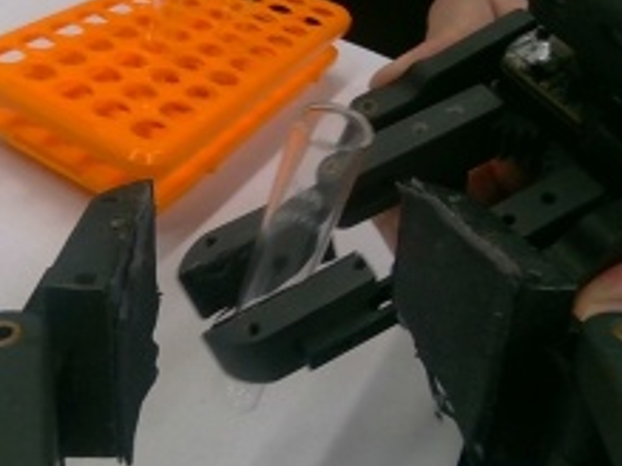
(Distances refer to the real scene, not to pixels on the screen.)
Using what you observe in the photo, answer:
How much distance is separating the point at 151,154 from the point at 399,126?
13.3 cm

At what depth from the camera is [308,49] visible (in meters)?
0.38

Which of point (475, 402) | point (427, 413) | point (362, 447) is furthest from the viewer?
point (427, 413)

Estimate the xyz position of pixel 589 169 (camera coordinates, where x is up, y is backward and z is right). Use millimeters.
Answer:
(15, -151, 62)

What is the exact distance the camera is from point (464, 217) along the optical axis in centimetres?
9.1

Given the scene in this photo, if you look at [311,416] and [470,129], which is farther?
[311,416]

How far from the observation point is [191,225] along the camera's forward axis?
30.6 cm

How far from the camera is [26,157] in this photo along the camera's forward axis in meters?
0.31

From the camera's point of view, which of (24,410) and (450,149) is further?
(450,149)

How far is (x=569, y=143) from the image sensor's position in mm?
155

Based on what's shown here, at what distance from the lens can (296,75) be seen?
37.6cm

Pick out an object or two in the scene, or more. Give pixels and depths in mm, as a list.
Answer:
- tube (316, 186): 130 mm

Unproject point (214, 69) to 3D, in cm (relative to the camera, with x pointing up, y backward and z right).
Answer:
(8.8, -32.7, -5.2)

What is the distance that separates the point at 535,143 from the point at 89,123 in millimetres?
186

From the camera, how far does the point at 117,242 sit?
3.28 inches

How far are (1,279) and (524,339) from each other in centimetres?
23.0

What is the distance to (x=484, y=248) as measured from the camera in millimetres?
83
